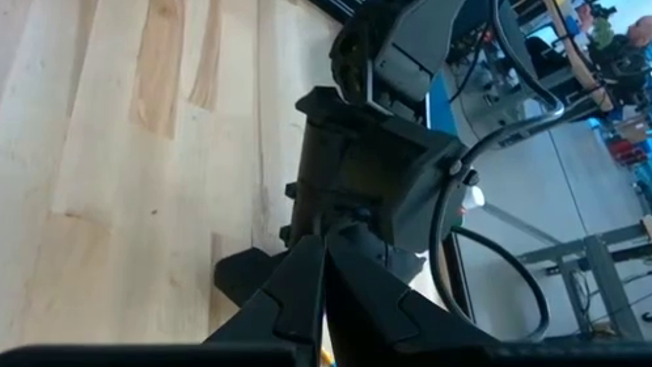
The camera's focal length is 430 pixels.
> Assess if the point at (97, 313) is at a larger distance from the camera than the point at (283, 270). Write 1 for yes and 0 for no.
1
> Distance, the point at (347, 365) to the point at (97, 313) (meters)?
0.261
> For this image, determine the depth of the point at (458, 176). Answer in meters.
0.282
